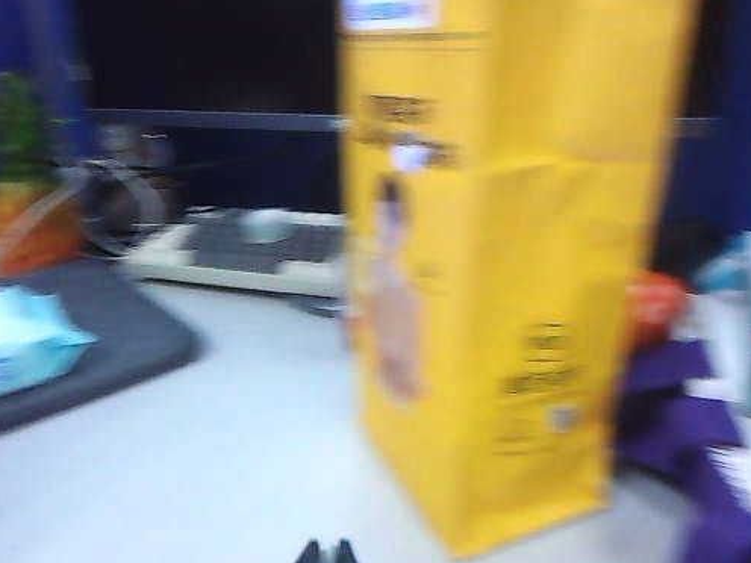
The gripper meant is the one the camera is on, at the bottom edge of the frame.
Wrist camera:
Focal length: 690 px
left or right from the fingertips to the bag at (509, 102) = right
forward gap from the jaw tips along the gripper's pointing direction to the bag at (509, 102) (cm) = 22
